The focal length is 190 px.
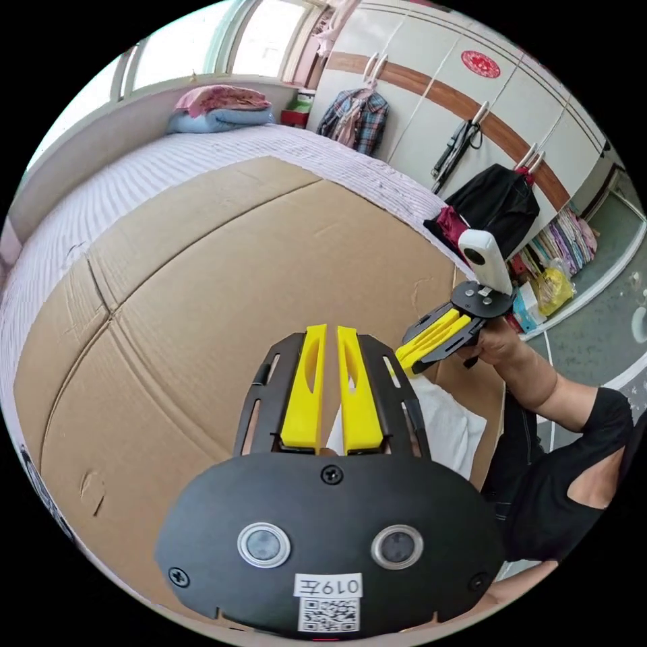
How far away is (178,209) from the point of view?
1.338ft

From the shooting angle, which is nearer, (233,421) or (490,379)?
(233,421)

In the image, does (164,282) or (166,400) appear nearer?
(166,400)

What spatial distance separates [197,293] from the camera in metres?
0.332

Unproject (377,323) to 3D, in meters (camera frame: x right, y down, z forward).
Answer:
(0.116, -0.013, 0.426)

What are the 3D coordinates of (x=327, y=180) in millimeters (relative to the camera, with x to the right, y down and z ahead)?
(1, -662, 705)

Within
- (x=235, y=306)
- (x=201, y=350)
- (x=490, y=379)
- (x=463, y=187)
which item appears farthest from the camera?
(x=463, y=187)

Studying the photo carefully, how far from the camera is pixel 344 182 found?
76.3 cm

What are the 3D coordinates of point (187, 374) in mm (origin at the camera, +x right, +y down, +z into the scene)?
(-239, 78, 267)

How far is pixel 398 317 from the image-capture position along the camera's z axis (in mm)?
452

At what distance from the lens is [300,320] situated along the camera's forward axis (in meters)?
0.374

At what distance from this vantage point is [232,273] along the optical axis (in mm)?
376

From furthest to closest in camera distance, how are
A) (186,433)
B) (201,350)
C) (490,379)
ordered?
(490,379) > (201,350) > (186,433)

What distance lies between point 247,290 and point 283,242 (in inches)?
6.81

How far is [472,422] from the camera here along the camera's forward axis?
1.184ft

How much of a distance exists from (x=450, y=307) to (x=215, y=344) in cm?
43.0

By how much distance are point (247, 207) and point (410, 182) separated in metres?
1.362

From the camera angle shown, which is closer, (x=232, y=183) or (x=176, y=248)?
(x=176, y=248)

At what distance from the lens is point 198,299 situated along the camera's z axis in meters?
0.328

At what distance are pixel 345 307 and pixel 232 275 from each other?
0.851 ft

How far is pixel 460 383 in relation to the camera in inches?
16.83

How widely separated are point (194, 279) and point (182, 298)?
51 mm

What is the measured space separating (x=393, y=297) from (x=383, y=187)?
3.004 feet
